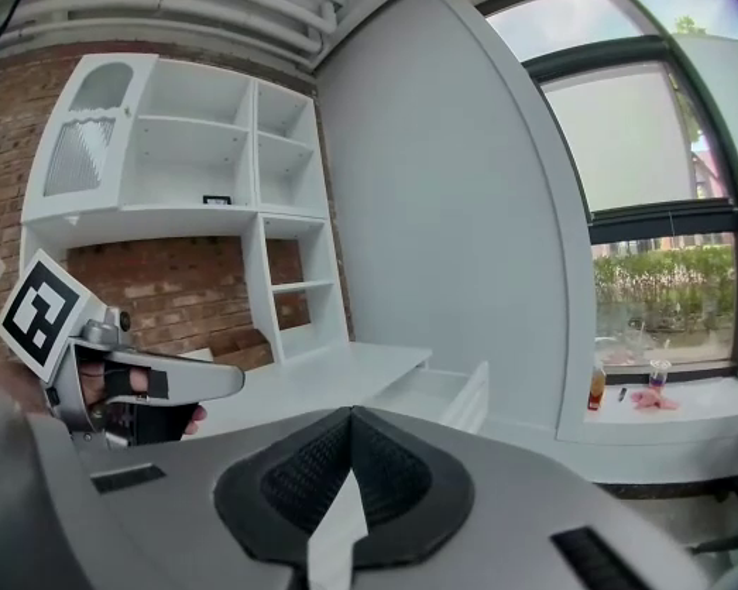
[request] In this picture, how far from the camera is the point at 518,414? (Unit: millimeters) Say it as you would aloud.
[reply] six hundred ninety-six millimetres
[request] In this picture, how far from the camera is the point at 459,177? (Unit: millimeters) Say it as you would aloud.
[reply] seven hundred sixty-three millimetres
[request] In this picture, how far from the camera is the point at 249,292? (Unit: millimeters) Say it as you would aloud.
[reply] seven hundred sixty-eight millimetres
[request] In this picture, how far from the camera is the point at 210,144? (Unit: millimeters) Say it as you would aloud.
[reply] five hundred eighty millimetres
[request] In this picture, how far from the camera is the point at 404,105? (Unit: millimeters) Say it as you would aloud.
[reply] eight hundred forty-five millimetres
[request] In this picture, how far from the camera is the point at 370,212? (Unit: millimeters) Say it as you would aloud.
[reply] one thousand seventy-two millimetres
